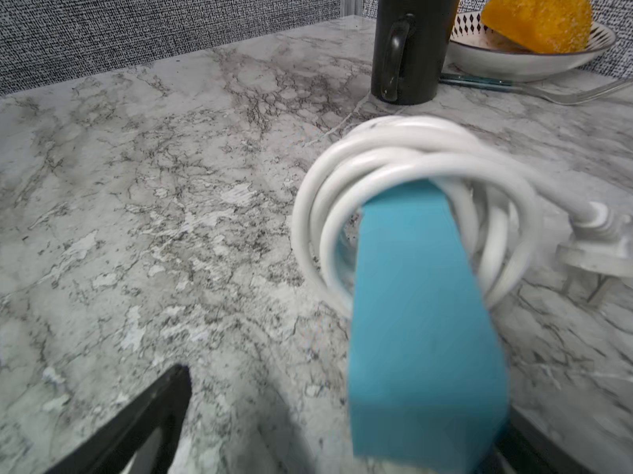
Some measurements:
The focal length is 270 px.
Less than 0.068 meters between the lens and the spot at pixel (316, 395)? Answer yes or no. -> no
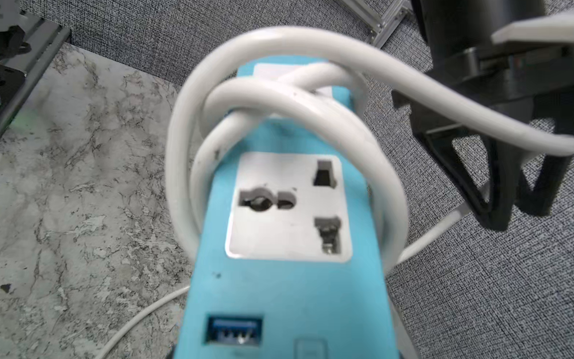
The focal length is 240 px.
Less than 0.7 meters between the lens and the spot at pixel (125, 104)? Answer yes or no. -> yes
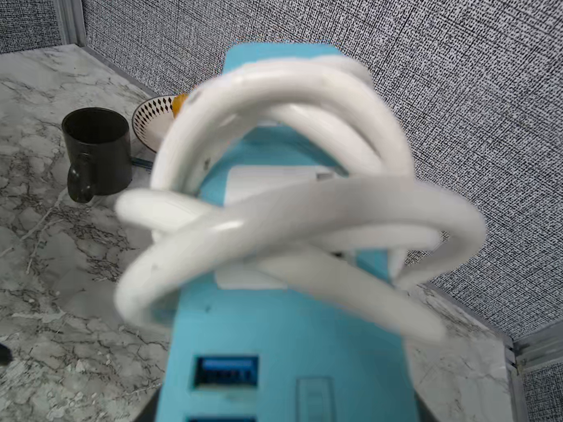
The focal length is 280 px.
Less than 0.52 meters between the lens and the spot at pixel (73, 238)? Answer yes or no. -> yes
